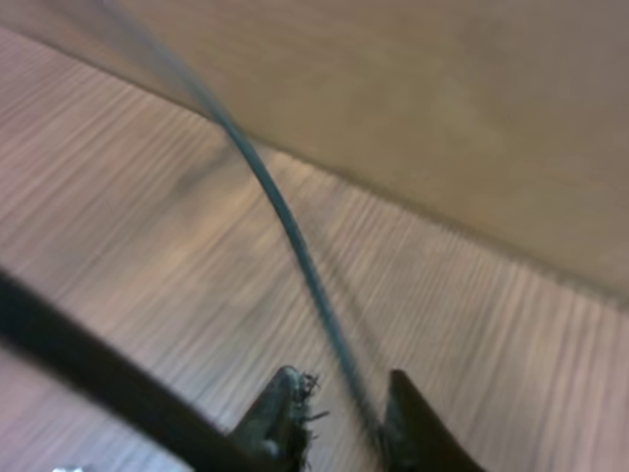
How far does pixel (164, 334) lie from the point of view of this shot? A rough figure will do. 18 centimeters.
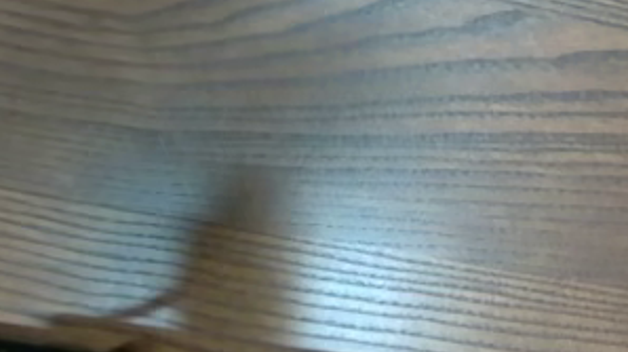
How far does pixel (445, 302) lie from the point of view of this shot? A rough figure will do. 34 centimeters.
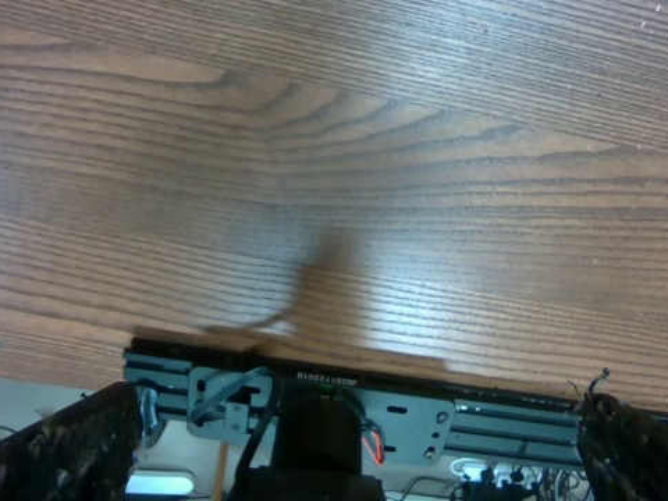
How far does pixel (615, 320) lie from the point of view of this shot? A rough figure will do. 33 centimeters.
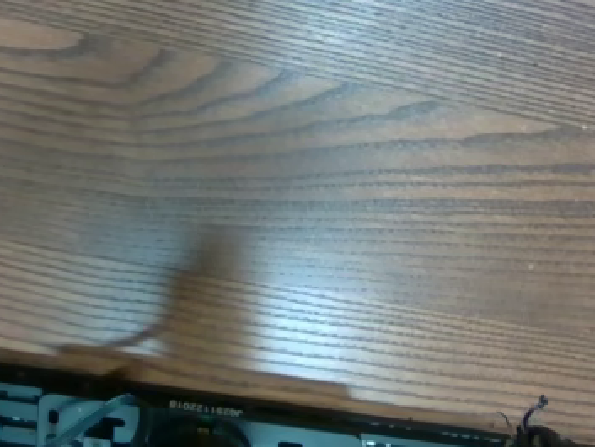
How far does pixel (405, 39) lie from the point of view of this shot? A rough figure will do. 28 centimeters.
